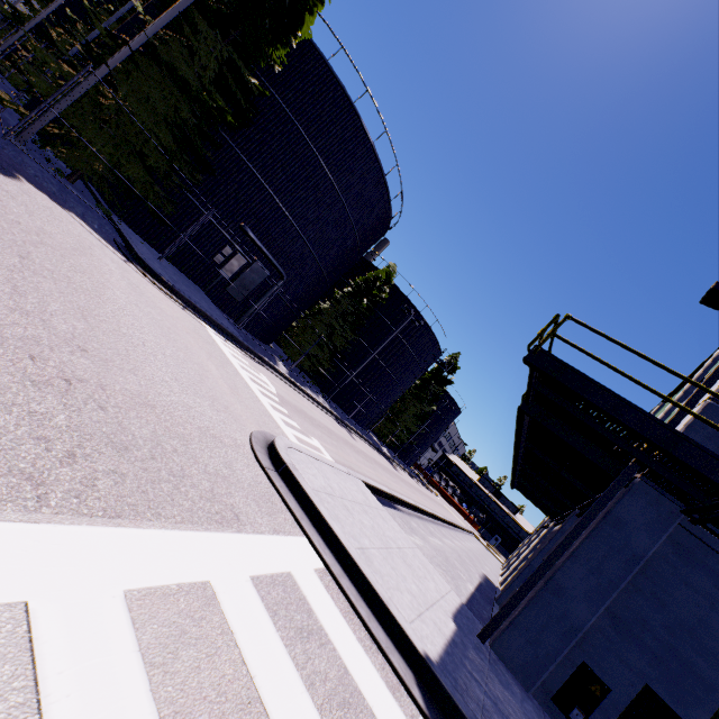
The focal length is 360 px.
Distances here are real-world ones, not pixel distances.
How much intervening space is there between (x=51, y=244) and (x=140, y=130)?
891cm

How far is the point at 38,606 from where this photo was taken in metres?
1.92

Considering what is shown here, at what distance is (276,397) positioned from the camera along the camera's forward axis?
41.9 feet

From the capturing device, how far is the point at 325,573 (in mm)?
4898

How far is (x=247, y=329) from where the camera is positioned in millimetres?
21594

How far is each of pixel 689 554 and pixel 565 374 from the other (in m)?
4.69

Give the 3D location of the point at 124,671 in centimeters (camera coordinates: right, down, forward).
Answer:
(-131, 173, 200)

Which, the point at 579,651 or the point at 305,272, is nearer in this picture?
the point at 579,651

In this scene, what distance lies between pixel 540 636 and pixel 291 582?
6.49m

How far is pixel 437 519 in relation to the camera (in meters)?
25.1

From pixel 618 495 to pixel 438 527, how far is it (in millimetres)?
17471

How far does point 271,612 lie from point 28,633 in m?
2.05

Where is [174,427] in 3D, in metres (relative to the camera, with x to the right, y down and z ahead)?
(-2.45, 0.90, 4.77)

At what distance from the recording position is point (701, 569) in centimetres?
722

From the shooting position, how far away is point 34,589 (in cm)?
197

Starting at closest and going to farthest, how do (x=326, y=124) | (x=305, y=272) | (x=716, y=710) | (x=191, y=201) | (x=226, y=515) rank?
1. (x=226, y=515)
2. (x=716, y=710)
3. (x=191, y=201)
4. (x=326, y=124)
5. (x=305, y=272)

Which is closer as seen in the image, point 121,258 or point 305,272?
point 121,258

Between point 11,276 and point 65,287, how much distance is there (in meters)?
1.12

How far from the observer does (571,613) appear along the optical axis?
24.4ft

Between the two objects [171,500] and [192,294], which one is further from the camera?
[192,294]

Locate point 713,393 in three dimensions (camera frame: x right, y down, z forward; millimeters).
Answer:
(5754, 556, 5836)

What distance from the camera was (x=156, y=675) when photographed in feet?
6.95

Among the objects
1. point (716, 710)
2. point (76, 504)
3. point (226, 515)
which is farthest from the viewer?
point (716, 710)
